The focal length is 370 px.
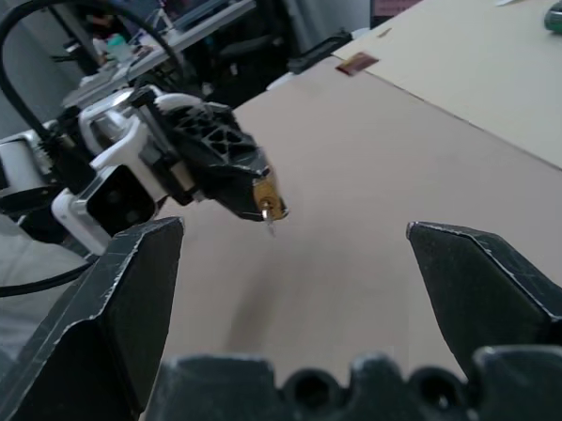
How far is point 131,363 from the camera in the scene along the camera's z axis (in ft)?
0.21

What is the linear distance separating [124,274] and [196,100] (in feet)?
0.58

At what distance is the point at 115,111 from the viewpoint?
24.2cm

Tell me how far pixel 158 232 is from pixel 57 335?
0.03m

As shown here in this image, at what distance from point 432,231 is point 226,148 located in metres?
0.12

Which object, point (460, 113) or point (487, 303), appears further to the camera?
point (460, 113)

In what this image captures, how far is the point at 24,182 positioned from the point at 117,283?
0.927 feet

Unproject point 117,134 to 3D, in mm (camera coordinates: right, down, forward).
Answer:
(-110, -51, 244)

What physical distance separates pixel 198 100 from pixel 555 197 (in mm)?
238

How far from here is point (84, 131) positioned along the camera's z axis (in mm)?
250

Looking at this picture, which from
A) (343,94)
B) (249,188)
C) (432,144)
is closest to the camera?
(249,188)

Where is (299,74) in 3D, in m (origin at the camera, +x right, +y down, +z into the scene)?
(0.029, -0.220, 0.600)

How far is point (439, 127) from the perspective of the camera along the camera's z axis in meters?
0.35

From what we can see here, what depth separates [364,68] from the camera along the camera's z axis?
20.01 inches

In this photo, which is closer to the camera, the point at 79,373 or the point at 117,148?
the point at 79,373

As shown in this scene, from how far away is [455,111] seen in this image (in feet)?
1.16

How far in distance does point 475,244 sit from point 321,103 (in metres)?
0.44

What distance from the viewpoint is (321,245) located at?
0.30m

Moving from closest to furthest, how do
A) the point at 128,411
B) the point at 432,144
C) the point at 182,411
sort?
1. the point at 182,411
2. the point at 128,411
3. the point at 432,144

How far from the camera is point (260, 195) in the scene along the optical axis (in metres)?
0.18

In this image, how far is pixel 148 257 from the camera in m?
0.07

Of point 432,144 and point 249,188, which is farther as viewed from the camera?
point 432,144

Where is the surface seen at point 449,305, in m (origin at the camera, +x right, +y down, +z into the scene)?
(0.038, 0.022, 0.085)
